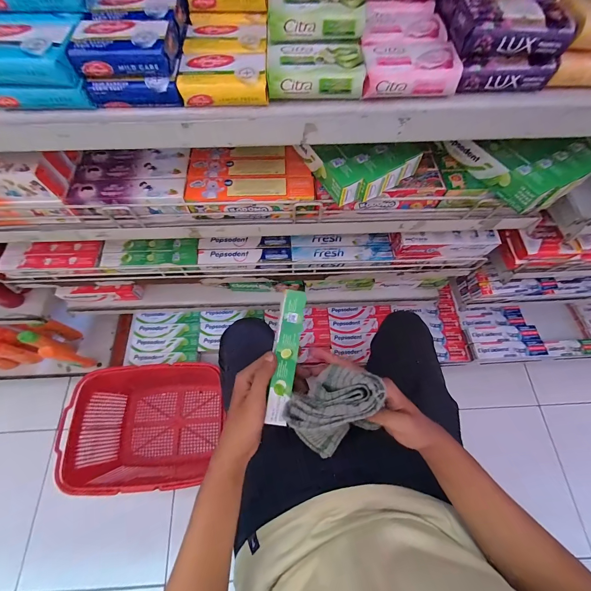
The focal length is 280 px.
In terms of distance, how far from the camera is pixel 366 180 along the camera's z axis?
1.035ft

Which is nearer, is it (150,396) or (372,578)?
(372,578)

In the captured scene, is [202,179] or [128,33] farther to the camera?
[202,179]

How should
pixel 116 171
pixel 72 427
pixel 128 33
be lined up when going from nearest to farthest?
1. pixel 128 33
2. pixel 116 171
3. pixel 72 427

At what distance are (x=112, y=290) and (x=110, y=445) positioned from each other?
520mm

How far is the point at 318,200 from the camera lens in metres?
0.352

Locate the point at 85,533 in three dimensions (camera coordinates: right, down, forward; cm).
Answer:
(-61.8, 70.2, 83.0)

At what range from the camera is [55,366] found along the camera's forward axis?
0.861 metres

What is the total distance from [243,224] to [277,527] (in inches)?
15.77

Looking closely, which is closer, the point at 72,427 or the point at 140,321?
the point at 72,427

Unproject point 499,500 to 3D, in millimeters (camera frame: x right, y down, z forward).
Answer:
(237, 239, 329)

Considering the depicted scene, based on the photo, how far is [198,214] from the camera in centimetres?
37.7

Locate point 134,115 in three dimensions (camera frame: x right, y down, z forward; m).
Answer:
(-0.144, -0.161, 0.253)

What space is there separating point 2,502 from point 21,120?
1.498 m

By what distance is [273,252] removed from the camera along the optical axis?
50.3 centimetres

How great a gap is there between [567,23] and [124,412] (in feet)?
3.848

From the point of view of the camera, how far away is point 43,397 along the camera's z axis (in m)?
1.244

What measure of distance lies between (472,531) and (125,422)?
940mm

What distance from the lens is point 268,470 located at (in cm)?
41.3

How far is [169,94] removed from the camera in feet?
0.792

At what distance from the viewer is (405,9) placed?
0.273 meters

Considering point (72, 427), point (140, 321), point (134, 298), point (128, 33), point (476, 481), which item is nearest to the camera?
point (128, 33)

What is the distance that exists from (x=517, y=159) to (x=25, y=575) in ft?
4.580
